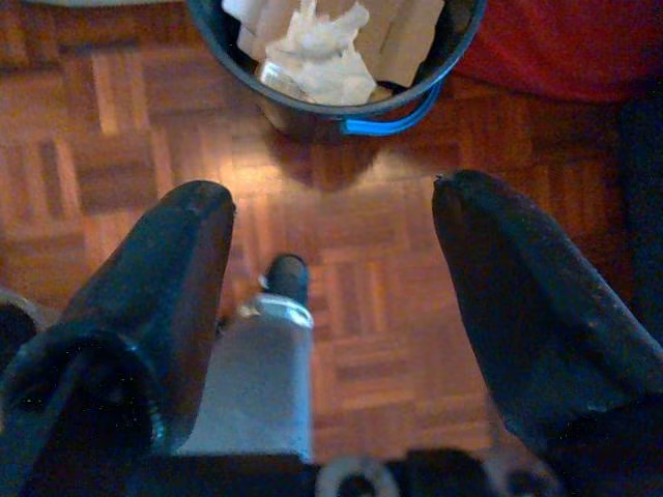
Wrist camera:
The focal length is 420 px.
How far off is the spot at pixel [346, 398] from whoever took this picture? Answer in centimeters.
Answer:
69.4 cm
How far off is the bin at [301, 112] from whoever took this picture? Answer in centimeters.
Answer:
41.5 cm
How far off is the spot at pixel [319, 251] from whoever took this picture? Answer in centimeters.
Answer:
67.8 cm
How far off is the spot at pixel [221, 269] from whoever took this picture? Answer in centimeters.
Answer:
8.9 cm
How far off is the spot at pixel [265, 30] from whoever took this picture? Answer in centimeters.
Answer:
45.2 cm
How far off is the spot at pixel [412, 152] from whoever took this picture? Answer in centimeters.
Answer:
66.9 cm
